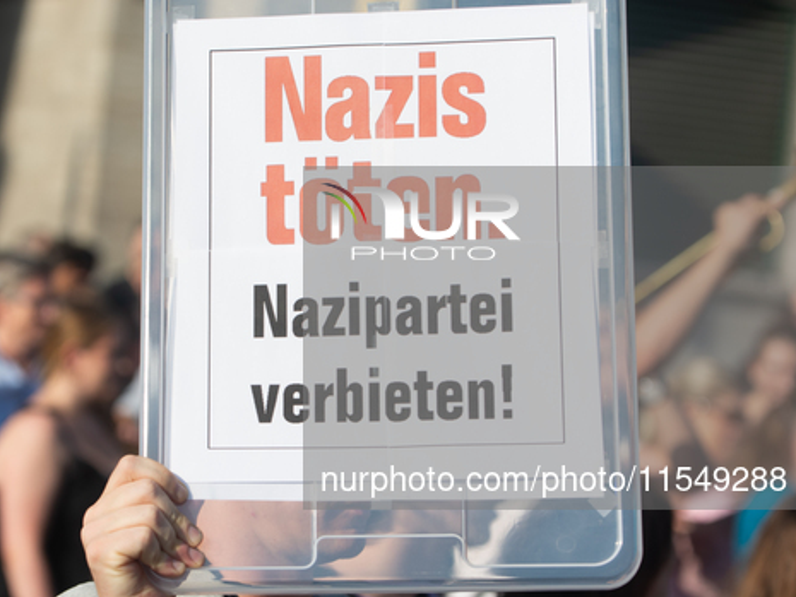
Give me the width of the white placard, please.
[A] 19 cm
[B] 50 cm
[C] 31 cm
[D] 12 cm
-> C
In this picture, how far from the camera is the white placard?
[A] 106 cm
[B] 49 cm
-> A
